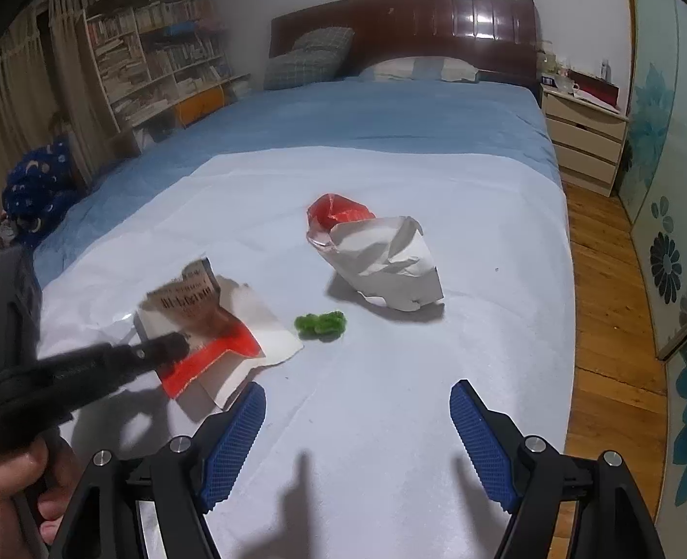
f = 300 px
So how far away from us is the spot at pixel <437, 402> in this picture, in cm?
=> 16.8
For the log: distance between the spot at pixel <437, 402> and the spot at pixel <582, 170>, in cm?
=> 173.0
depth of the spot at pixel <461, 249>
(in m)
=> 0.274
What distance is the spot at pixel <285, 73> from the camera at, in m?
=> 1.507
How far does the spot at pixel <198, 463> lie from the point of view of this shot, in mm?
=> 61
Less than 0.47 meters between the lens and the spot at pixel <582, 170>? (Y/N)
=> N
